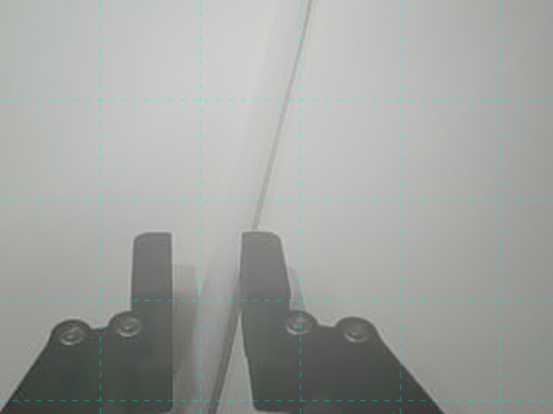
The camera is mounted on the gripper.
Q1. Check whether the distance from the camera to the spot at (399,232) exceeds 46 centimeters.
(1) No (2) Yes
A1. 1

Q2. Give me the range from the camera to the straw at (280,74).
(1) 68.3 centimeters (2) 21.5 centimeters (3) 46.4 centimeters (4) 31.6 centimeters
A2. 2

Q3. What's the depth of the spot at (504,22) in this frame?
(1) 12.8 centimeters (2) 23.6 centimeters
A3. 2

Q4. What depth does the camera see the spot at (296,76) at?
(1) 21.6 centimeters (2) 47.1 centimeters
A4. 1

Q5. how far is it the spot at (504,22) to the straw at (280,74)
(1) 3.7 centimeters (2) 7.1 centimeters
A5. 2

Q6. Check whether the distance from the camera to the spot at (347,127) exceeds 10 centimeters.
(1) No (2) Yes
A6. 2

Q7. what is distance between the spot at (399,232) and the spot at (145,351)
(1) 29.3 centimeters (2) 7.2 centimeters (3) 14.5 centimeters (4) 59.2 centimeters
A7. 2

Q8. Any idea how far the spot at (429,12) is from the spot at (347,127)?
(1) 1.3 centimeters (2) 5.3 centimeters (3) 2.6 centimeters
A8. 2

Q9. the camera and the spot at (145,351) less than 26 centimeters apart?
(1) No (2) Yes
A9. 2

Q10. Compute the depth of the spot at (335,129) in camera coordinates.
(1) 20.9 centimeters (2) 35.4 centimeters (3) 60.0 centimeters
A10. 1

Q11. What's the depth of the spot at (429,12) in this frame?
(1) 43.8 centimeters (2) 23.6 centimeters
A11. 2

